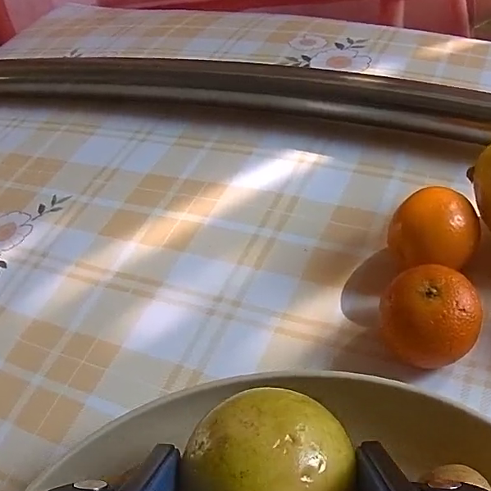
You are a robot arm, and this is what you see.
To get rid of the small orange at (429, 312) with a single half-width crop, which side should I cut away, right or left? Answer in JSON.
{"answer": "right"}

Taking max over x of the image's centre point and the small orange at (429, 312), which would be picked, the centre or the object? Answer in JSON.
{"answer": "the object"}

